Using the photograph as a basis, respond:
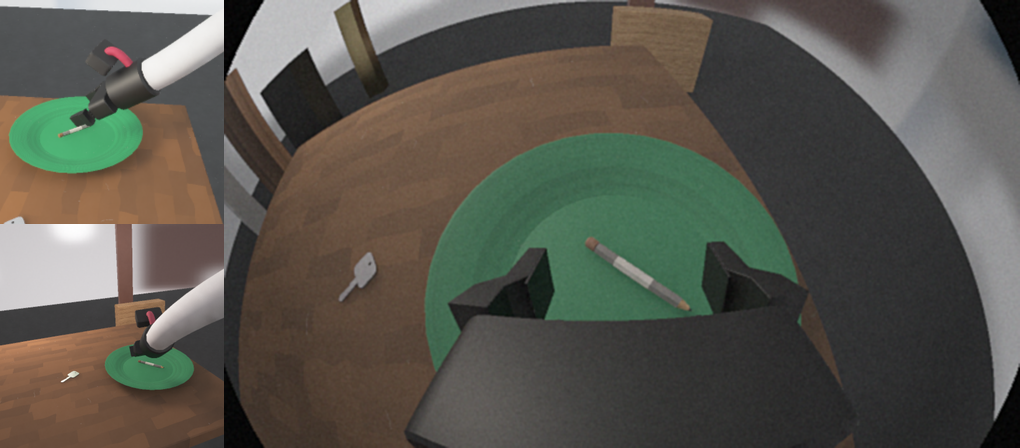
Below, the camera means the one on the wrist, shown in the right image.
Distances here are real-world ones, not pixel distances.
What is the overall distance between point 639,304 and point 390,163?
0.315 metres

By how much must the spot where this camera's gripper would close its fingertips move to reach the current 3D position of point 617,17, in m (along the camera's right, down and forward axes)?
(-0.025, -1.080, 0.951)

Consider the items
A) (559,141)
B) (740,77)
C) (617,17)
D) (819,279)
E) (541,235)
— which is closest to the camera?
(541,235)

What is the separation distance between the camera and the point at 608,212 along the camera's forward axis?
7.95 inches

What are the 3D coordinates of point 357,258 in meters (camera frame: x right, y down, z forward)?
(-0.254, 0.033, 0.159)

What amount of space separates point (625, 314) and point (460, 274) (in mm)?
115

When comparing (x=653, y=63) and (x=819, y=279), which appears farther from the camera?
(x=819, y=279)

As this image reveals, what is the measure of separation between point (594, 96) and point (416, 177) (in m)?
0.226

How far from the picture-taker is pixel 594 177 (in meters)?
0.212

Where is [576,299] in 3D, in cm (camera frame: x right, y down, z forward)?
(-3.0, 4.9, 16.5)

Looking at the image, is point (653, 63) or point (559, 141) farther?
point (653, 63)

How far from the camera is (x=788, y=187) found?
3.904 ft

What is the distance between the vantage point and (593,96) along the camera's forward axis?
11.45 inches

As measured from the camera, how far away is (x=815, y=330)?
0.537ft

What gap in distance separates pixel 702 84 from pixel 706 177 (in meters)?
1.816

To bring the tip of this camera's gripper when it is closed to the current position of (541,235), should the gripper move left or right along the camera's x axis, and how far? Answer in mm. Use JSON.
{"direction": "left", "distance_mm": 61}

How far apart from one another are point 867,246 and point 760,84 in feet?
5.191

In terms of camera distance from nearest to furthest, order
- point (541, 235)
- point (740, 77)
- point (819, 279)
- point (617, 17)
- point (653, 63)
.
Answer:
point (541, 235) < point (653, 63) < point (819, 279) < point (617, 17) < point (740, 77)

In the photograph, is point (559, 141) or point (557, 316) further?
point (559, 141)

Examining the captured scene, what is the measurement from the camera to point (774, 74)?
2.058 meters

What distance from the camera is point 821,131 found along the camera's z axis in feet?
5.210

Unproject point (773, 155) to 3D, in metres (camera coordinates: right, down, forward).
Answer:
(0.877, -0.400, 1.313)

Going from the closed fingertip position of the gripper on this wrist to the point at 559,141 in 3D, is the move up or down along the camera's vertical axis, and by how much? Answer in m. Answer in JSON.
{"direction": "up", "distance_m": 0.090}

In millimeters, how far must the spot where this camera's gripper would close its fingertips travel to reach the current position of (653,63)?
375

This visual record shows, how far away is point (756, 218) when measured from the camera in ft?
0.630

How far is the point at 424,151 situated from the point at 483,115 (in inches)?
3.24

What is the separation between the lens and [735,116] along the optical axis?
1472mm
